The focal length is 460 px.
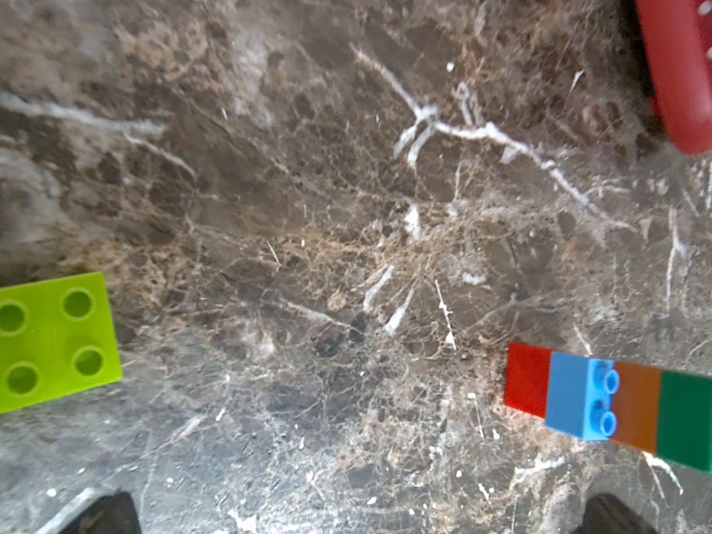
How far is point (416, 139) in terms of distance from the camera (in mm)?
220

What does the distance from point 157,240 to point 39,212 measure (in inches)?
1.41

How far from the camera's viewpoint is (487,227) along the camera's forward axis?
243 millimetres

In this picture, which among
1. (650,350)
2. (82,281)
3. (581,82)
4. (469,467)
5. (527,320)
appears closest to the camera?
(82,281)

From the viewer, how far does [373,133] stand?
0.681 ft

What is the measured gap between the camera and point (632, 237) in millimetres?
310

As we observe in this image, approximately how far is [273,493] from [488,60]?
223 mm

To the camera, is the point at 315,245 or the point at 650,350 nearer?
the point at 315,245

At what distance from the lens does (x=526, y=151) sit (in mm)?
258

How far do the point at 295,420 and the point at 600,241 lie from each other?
0.22m

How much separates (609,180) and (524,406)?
15.5 cm

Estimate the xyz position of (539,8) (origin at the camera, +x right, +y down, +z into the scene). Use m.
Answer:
(0.106, -0.140, 0.264)

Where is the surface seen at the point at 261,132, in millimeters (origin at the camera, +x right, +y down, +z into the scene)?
(-38, -50, 181)

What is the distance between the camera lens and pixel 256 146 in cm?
18.0

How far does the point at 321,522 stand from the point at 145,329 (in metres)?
0.11

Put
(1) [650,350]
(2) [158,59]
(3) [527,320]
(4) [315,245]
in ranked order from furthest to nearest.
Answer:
(1) [650,350] → (3) [527,320] → (4) [315,245] → (2) [158,59]

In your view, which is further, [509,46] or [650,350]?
[650,350]

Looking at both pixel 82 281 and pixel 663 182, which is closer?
pixel 82 281

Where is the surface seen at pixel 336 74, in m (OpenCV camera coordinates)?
(-0.009, -0.079, 0.198)

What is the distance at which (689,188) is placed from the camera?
0.35 meters

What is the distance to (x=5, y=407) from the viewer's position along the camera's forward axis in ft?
0.41

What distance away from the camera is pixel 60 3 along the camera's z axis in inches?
5.81

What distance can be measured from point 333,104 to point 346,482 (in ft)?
0.50
